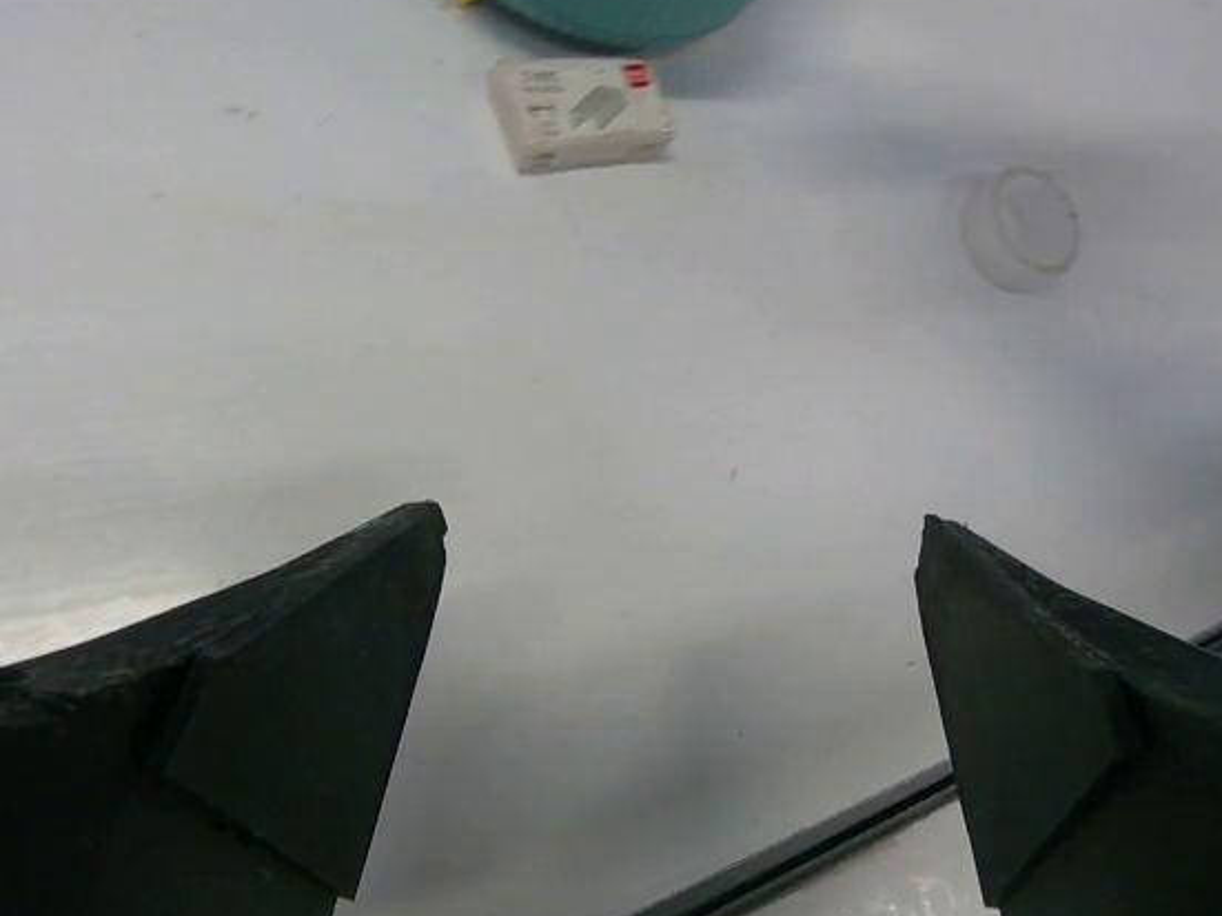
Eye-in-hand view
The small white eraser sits 271 mm from the camera.
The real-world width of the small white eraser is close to 34 mm.
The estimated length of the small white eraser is 56 mm.
